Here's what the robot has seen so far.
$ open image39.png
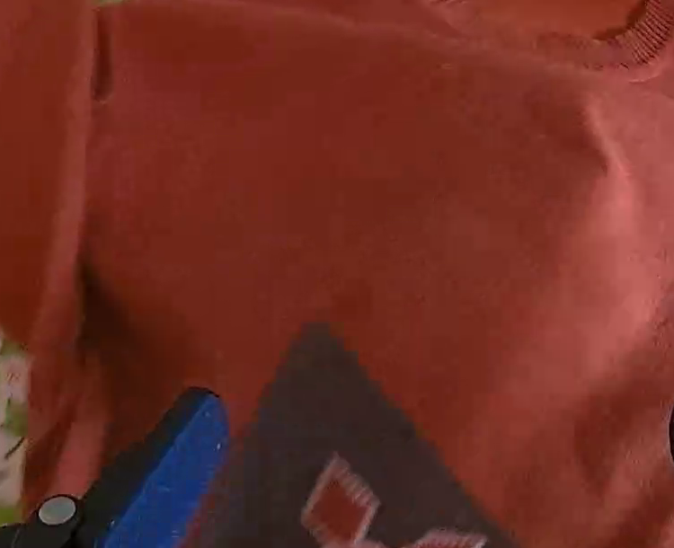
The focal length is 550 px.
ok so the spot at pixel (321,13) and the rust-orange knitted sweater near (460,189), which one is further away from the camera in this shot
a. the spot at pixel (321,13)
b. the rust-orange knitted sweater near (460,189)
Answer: a
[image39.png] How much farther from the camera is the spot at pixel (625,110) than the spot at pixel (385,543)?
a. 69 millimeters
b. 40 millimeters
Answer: a
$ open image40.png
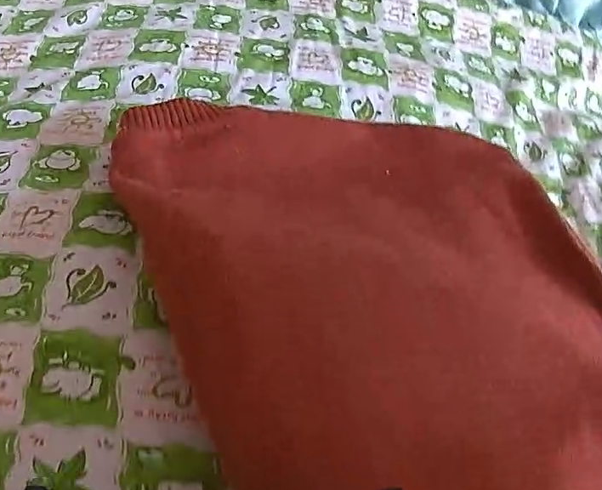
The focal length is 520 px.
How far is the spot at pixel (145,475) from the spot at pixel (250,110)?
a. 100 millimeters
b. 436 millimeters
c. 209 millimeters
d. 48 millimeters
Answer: c
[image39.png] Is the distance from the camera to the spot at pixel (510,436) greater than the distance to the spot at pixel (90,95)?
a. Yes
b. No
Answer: b
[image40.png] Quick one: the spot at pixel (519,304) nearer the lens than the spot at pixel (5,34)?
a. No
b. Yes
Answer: b
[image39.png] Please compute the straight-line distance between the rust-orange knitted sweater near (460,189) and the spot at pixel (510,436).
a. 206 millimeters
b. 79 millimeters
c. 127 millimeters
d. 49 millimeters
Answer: b
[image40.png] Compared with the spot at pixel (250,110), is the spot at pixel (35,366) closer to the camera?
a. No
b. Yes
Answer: b
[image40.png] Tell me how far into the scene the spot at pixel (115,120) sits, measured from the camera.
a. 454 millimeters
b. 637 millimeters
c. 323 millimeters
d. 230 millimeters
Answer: c
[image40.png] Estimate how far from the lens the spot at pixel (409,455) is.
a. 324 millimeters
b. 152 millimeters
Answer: b
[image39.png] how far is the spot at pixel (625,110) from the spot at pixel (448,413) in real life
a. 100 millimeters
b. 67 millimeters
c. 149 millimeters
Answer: c
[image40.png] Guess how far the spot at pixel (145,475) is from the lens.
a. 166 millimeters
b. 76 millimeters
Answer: a
